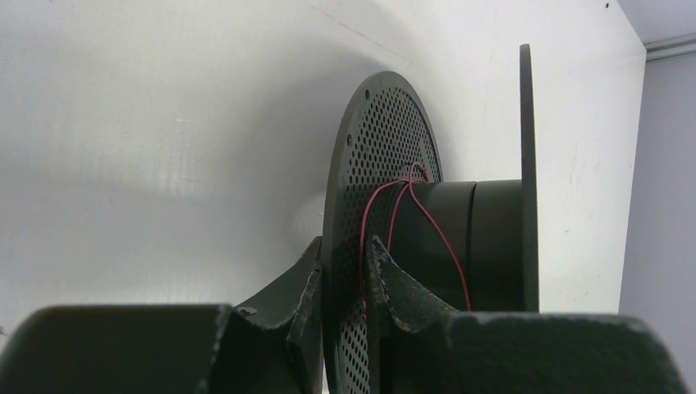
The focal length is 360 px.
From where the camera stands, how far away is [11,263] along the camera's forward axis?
131 millimetres

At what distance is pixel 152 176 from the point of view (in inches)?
6.23

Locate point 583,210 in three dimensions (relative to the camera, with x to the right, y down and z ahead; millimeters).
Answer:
(312, 13, 476)

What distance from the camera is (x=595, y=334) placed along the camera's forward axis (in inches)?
1.24

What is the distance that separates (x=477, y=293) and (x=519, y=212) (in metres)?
0.041

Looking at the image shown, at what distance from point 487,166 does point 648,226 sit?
0.531 metres

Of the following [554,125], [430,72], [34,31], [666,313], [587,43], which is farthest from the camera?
[666,313]

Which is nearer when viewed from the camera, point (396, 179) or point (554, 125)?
point (396, 179)

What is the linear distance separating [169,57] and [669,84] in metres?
0.825

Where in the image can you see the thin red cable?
[444,238]

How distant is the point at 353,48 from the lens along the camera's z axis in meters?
0.224

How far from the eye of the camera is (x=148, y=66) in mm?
155

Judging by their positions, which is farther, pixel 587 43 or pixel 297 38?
pixel 587 43

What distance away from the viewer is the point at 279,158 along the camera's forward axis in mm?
196

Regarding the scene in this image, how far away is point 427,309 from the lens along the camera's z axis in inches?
2.97

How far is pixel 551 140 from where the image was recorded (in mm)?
407

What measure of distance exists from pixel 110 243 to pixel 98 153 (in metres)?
0.038

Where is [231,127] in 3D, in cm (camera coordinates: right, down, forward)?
(-6.1, -3.7, 17.9)
